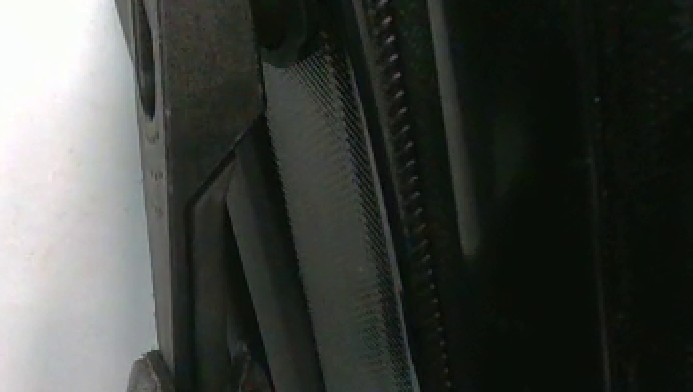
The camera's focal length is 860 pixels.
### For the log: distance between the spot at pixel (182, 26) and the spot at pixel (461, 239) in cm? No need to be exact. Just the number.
5

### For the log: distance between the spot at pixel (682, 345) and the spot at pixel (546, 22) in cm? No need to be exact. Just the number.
5

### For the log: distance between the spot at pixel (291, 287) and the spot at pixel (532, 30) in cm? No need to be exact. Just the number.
7

